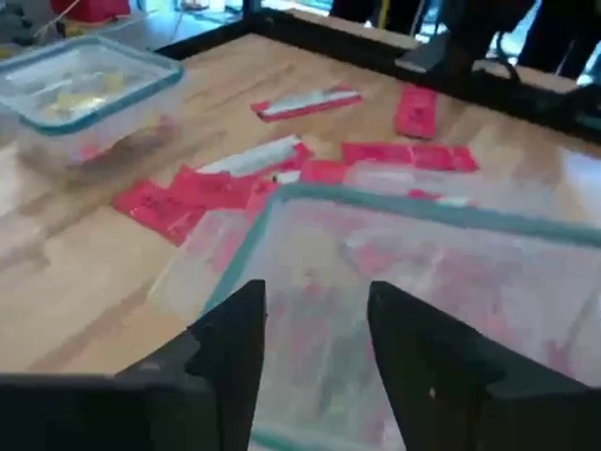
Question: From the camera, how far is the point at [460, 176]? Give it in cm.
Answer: approximately 46.1 cm

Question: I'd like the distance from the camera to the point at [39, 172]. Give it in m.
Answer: approximately 0.404 m

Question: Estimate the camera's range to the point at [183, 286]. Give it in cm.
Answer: approximately 31.7 cm

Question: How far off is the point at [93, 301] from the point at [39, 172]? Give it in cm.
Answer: approximately 19.4 cm

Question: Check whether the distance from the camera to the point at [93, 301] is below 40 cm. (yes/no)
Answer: yes

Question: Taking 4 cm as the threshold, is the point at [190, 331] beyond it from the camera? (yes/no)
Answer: yes

